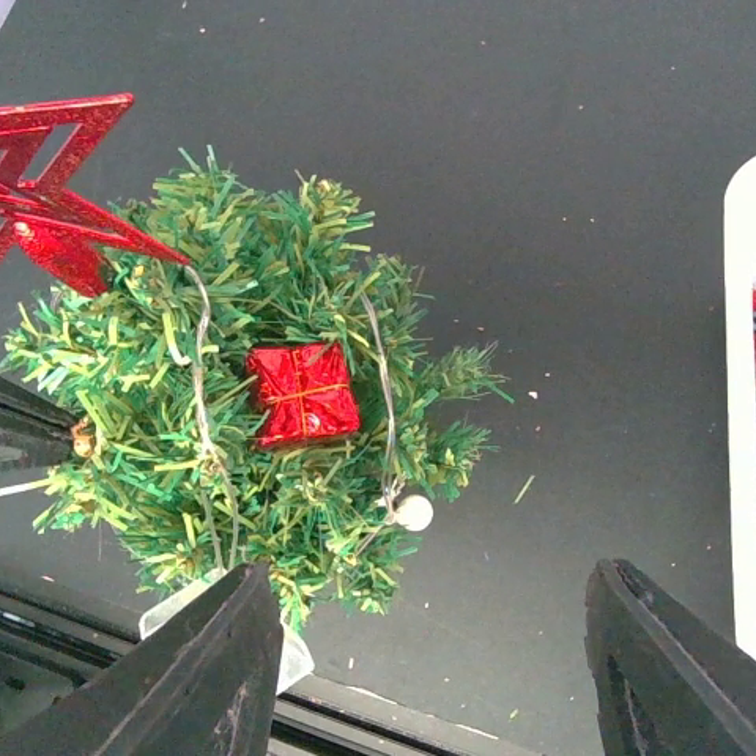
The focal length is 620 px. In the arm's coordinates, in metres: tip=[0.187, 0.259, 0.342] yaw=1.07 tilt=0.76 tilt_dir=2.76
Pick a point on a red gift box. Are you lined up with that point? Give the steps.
Red gift box: at (303, 391)
Where the gripper would land if lowered straight down: (485, 575)
Gap right in the picture ~ -0.052 m
Gap up in the picture ~ 0.059 m
Picture right, in the arm's axes = (cos(yaw), sin(yaw)) = (cos(1.07), sin(1.07)) = (0.480, 0.877)
Picture up, in the arm's axes = (-sin(yaw), cos(yaw)) = (-0.877, 0.480)
Move = gap right * picture right + gap up * picture up = -0.052 * (0.480, 0.877) + 0.059 * (-0.877, 0.480) = (-0.077, -0.017) m
Goal = tip + move = (0.187, 0.259) + (-0.077, -0.017) = (0.110, 0.242) m
Length of the move = sqrt((-0.077)**2 + (-0.017)**2) = 0.079 m
Lined up (within 0.02 m)? 0.079 >= 0.02, so no
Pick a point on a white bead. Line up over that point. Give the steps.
White bead: at (413, 514)
Where the gripper would land if lowered straight down: (485, 575)
Gap right in the picture ~ -0.026 m
Gap up in the picture ~ 0.026 m
Picture right, in the arm's axes = (cos(yaw), sin(yaw)) = (cos(1.07), sin(1.07)) = (0.480, 0.877)
Picture up, in the arm's axes = (-sin(yaw), cos(yaw)) = (-0.877, 0.480)
Move = gap right * picture right + gap up * picture up = -0.026 * (0.480, 0.877) + 0.026 * (-0.877, 0.480) = (-0.035, -0.010) m
Goal = tip + move = (0.187, 0.259) + (-0.035, -0.010) = (0.152, 0.249) m
Length of the move = sqrt((-0.035)**2 + (-0.010)**2) = 0.036 m
Lined up before the move (within 0.02 m)? 0.036 >= 0.02, so no
